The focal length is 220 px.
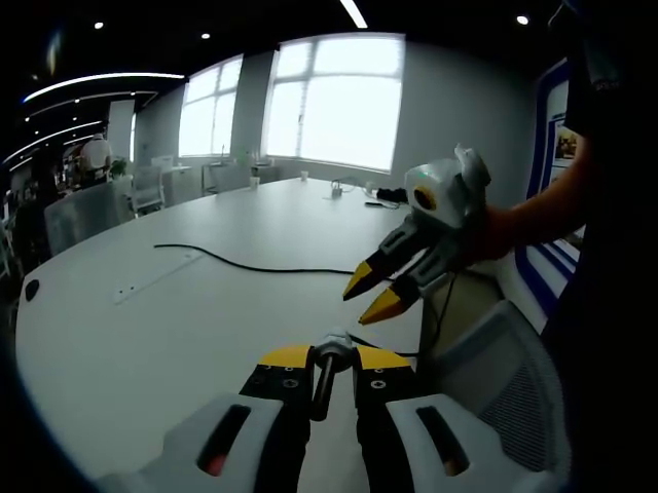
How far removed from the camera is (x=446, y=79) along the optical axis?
1.571 meters

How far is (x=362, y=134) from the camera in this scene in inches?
90.59

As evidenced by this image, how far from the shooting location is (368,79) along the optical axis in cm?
198.1

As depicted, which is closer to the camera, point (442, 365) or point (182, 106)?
point (442, 365)

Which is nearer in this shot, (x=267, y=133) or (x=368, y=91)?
(x=368, y=91)

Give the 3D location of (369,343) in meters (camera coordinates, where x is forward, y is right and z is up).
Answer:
(0.345, 0.063, -0.162)

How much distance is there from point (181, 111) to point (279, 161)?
3.243m

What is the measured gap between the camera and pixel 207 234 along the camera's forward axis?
25.80 inches

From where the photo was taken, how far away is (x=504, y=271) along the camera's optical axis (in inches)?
76.38

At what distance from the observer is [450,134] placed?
1.822 meters

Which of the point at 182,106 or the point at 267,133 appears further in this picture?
the point at 182,106

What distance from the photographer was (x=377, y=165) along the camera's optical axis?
7.815ft

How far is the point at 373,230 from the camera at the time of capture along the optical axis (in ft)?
2.892

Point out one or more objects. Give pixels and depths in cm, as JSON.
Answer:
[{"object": "gland", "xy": [331, 345], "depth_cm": 11.5}]

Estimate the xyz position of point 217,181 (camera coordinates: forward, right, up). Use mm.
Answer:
(1279, -784, 462)

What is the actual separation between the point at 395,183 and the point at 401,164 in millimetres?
225

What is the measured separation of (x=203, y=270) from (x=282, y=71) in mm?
3245

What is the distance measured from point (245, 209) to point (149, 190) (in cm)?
245.5
